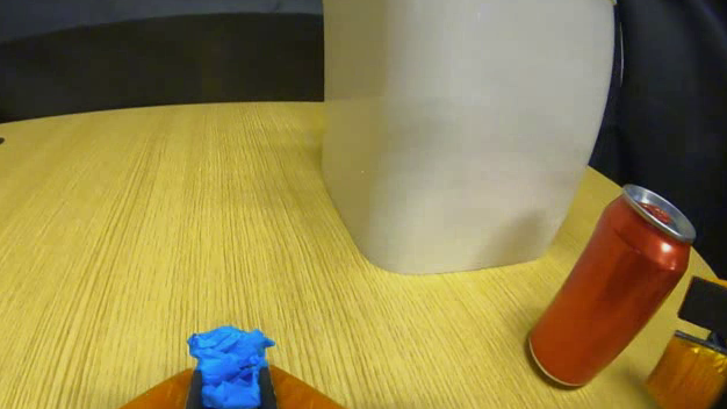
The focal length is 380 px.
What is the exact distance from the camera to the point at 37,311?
133mm

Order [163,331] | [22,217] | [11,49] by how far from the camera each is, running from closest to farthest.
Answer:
[163,331], [22,217], [11,49]

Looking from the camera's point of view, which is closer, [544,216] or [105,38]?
[544,216]

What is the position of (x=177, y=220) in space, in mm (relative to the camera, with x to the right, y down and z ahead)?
(-131, 12, 239)

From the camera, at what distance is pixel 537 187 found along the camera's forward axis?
0.234 metres

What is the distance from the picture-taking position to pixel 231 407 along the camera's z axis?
112 mm

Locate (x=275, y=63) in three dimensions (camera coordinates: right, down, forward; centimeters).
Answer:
(-12.4, -25.7, 54.4)

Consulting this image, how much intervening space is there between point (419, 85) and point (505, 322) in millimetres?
162

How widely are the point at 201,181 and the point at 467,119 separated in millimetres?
225

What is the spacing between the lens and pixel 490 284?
24.6 centimetres

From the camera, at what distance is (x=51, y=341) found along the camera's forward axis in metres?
0.121

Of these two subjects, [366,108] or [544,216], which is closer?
[366,108]

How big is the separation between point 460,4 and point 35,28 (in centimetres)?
62.5

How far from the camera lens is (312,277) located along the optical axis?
215 mm

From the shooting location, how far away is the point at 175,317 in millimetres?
162

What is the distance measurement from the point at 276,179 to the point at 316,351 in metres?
0.199

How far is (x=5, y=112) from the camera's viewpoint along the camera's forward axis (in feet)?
1.303

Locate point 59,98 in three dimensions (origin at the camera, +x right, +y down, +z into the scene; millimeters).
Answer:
(-475, -217, 435)

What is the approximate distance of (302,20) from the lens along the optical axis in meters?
0.523

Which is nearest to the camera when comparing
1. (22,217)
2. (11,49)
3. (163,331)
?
(163,331)

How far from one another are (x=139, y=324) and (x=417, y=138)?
0.179m

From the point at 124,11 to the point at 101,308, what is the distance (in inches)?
21.04

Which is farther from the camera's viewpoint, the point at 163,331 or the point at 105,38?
the point at 105,38
